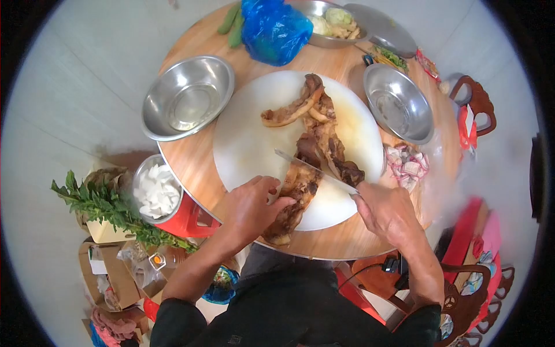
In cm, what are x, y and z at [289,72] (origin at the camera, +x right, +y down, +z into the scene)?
(5.3, -30.5, 45.4)

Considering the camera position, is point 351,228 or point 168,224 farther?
point 168,224

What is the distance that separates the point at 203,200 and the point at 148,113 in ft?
0.928

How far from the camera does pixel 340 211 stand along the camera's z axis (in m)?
0.371

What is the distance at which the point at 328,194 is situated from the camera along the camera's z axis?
0.377 meters

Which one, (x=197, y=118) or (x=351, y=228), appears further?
(x=197, y=118)

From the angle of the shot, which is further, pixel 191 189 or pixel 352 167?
pixel 191 189

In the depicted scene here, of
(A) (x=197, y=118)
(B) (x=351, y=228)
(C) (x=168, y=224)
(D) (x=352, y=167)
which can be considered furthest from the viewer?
(C) (x=168, y=224)

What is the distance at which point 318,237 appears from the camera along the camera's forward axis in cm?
38.8

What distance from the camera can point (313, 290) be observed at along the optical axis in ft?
1.482

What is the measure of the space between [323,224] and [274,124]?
0.798 feet

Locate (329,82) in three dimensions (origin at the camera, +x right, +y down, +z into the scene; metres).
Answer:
(0.170, -0.280, 0.452)

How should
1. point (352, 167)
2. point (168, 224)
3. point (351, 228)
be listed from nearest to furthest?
point (352, 167), point (351, 228), point (168, 224)

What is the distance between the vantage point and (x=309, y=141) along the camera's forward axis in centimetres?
35.4

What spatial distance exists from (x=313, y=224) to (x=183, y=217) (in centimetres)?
52.0

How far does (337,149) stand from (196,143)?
1.144 feet

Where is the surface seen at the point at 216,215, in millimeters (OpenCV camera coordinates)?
(-128, 90, 395)

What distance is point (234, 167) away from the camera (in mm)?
392

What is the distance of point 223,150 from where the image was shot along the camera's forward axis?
0.404m

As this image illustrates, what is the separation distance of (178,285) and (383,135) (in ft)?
2.029

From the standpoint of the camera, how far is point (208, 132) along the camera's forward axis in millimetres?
437

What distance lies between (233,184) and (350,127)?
1.038 ft

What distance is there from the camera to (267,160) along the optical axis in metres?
0.396
